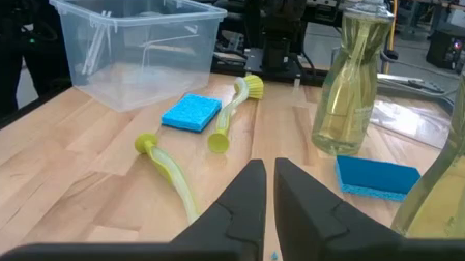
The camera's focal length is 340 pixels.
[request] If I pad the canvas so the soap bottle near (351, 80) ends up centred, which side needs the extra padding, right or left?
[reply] right
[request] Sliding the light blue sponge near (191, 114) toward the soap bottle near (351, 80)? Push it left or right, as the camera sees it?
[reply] right
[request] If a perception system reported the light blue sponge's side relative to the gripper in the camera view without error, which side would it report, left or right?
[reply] left
